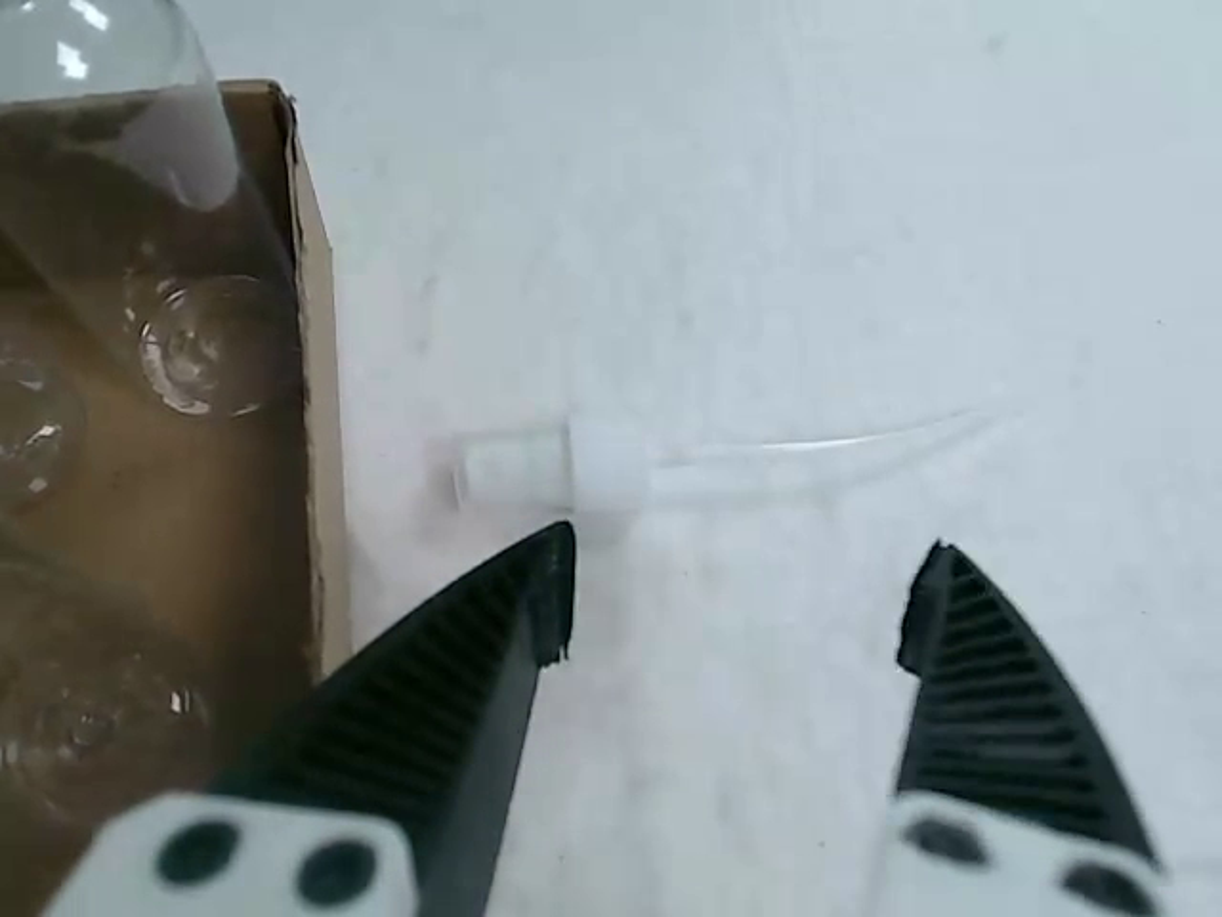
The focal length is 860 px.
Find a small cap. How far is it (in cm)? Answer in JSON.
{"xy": [579, 467], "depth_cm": 20.5}
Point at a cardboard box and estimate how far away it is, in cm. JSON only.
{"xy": [205, 516], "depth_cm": 19.8}
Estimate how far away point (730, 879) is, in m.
0.176
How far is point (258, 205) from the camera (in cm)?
19.0
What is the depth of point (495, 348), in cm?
22.9
